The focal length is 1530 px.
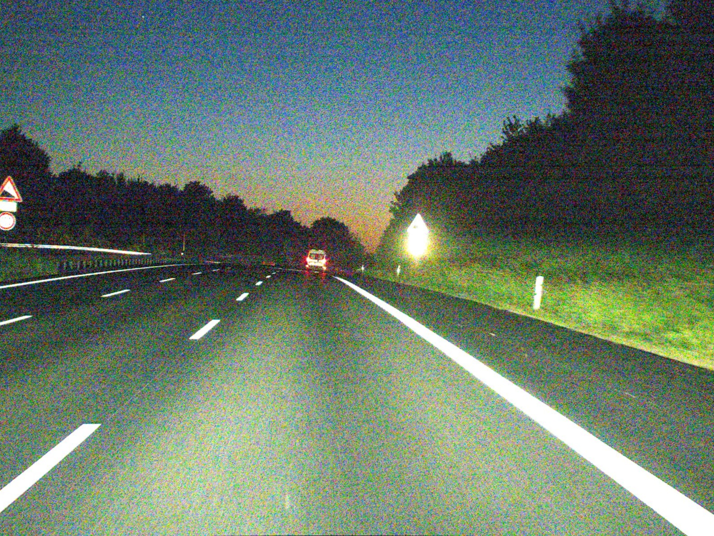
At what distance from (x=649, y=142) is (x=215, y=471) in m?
38.5

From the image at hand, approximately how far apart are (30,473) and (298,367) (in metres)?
9.11

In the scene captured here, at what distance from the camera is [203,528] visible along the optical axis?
8.20 meters

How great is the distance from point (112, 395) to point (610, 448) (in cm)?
542

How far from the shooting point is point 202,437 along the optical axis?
39.1ft

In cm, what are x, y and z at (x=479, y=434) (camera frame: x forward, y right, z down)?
(1238, 98, 134)

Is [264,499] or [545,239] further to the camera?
[545,239]

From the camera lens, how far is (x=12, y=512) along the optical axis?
27.9 feet

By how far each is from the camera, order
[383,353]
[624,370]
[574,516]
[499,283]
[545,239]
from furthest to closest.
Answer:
[545,239] → [499,283] → [383,353] → [624,370] → [574,516]

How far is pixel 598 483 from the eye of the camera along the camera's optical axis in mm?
9957

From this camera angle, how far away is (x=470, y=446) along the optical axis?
1171 cm

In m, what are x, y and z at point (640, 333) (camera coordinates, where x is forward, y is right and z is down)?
(26.45, 4.88, 1.12)

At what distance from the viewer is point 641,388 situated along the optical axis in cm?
1659

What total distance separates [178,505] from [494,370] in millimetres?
10159

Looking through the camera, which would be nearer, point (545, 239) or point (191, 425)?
point (191, 425)

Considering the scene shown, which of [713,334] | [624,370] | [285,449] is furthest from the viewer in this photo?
[713,334]

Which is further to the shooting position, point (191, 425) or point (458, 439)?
point (191, 425)

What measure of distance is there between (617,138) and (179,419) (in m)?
44.0

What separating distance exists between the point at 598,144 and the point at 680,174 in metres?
18.5

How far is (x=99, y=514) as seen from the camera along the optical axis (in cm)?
852

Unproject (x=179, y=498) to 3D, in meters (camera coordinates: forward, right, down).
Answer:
(9.20, -1.07, 1.38)

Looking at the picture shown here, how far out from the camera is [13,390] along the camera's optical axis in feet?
52.5

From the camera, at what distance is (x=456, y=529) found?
8247mm
